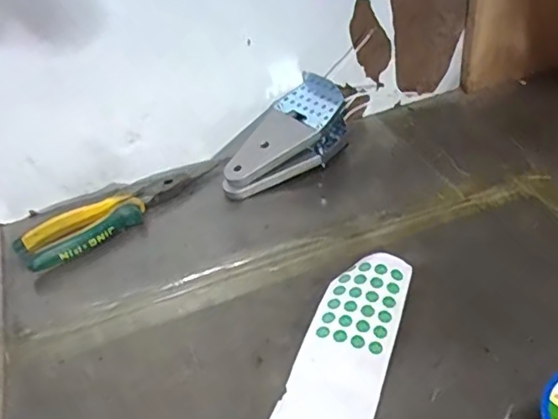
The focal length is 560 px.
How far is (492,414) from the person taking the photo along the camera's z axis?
353 millimetres

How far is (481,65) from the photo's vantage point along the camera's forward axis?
0.650m

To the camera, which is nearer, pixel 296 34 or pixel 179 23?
pixel 179 23

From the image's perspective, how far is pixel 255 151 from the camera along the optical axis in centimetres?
55.7

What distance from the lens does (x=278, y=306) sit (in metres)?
0.440

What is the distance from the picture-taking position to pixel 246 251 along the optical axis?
49.6 cm

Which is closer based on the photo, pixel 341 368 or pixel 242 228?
pixel 341 368

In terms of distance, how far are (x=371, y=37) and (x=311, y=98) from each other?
0.094 meters

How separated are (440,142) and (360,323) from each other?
0.260 metres

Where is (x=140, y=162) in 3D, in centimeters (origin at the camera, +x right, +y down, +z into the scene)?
(-13.9, -4.7, 57.1)

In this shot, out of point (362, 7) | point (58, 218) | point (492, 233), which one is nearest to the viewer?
point (492, 233)

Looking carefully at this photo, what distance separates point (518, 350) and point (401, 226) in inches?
5.79

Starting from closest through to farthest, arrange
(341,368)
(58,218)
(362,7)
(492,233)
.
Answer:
(341,368)
(492,233)
(58,218)
(362,7)

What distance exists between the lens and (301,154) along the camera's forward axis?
55.7cm

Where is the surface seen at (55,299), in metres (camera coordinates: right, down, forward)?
(-0.183, 0.074, 0.472)

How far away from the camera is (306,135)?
1.796 ft

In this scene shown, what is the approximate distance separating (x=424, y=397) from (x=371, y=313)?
0.071 metres

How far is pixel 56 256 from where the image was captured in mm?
496

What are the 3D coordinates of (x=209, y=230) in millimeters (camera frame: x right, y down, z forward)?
(-65, 20, 535)

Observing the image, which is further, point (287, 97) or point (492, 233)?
point (287, 97)

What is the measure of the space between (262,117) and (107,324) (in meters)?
0.260

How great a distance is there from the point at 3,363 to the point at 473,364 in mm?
339

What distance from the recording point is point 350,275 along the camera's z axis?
436mm
